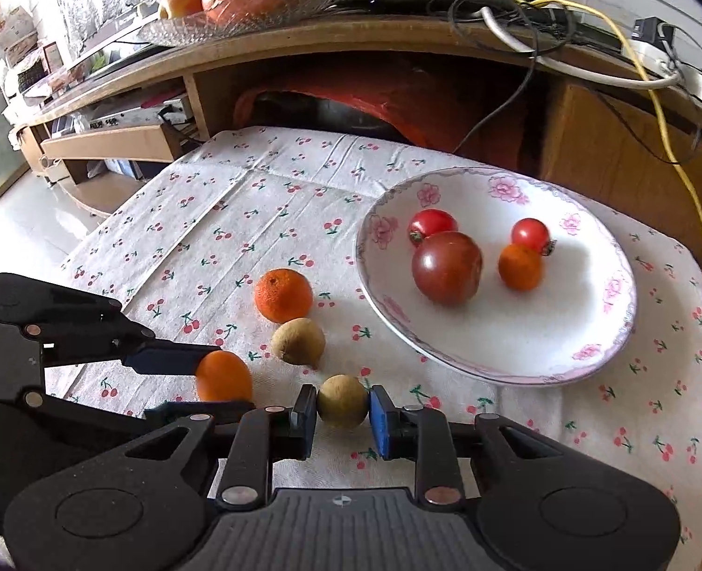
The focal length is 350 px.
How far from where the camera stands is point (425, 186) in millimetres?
252

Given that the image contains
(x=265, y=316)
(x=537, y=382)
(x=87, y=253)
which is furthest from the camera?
(x=87, y=253)

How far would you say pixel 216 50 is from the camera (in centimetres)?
27.4

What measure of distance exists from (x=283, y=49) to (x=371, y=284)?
0.844 feet

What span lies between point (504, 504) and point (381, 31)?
309 millimetres

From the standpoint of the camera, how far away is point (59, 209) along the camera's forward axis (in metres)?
1.094

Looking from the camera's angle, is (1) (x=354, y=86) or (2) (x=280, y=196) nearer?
(2) (x=280, y=196)

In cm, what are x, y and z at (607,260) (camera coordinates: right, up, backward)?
(17.6, 2.1, -18.9)

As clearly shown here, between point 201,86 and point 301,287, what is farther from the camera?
point 201,86

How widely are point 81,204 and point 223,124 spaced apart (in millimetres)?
584

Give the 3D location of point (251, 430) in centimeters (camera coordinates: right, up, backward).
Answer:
(-2.6, -3.7, -8.1)

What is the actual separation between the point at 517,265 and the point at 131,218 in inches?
13.81

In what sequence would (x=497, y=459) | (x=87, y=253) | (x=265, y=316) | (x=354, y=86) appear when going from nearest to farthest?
(x=497, y=459), (x=265, y=316), (x=87, y=253), (x=354, y=86)

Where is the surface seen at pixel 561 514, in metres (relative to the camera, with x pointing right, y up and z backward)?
(0.036, -0.038, -0.041)

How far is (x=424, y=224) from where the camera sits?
0.219 m

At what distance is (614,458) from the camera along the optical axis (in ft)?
0.426

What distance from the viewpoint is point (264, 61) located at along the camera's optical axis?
1.339 feet

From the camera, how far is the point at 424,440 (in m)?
0.079

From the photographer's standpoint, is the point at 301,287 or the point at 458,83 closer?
the point at 301,287

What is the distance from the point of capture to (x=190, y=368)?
0.170 metres

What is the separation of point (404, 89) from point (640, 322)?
0.320 metres

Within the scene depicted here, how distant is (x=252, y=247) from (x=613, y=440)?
0.280 meters

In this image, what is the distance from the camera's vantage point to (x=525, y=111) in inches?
15.16
